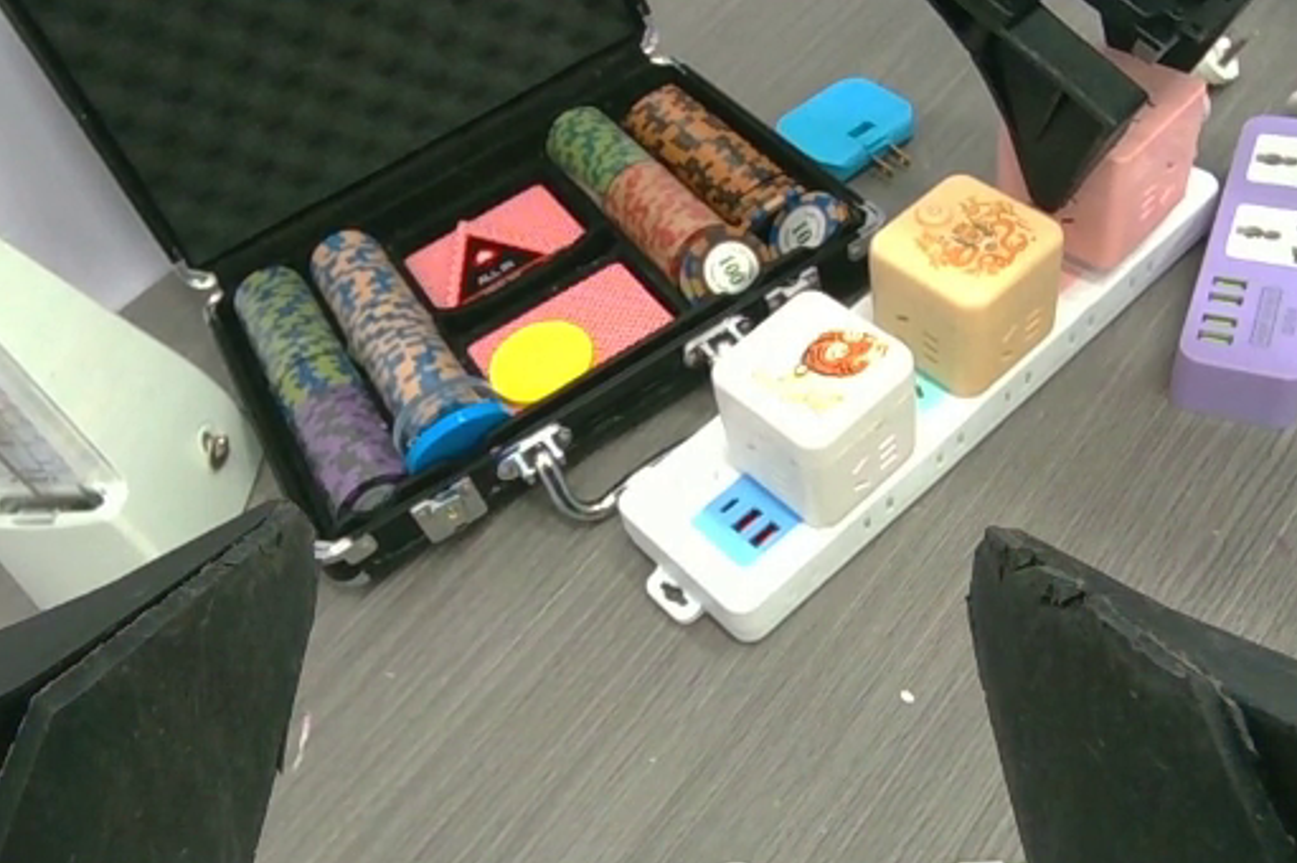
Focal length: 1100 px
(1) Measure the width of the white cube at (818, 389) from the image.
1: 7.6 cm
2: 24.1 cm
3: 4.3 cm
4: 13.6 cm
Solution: 1
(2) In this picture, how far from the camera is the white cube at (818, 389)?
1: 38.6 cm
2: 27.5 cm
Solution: 1
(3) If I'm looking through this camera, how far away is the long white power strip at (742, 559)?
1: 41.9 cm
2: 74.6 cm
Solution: 1
